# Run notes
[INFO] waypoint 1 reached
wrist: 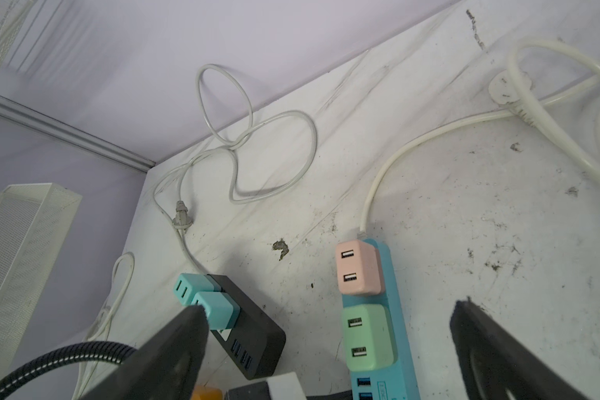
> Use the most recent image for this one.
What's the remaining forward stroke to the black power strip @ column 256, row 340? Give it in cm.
12.4 cm.
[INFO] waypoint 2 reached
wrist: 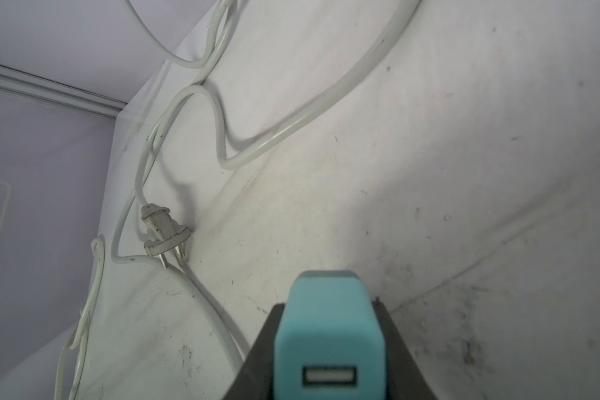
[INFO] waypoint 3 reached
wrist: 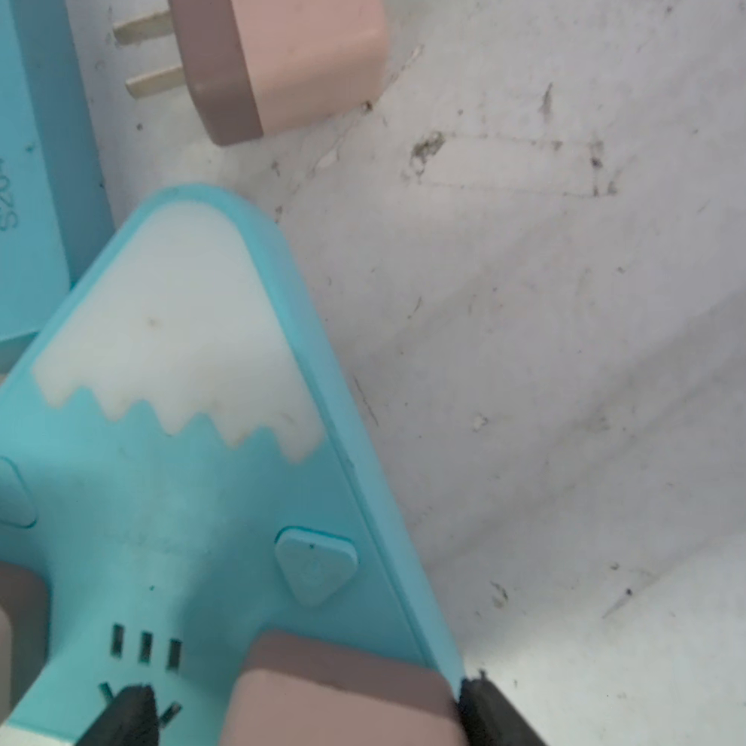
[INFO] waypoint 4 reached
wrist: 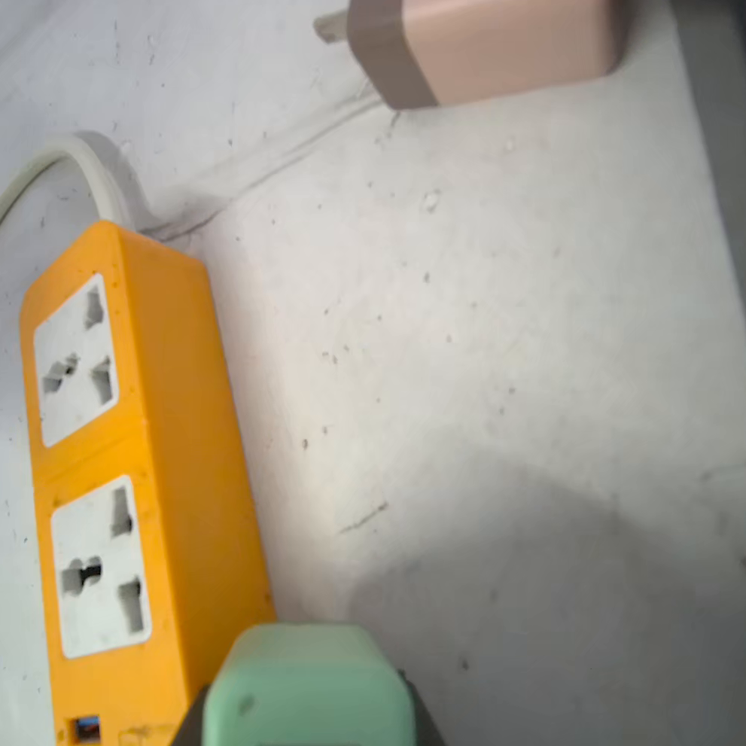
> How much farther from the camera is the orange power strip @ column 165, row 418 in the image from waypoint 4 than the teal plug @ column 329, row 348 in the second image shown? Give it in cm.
5.9 cm.
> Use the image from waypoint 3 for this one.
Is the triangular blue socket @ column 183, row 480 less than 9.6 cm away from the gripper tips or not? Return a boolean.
True
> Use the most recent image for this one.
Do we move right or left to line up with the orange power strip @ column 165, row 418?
Left.
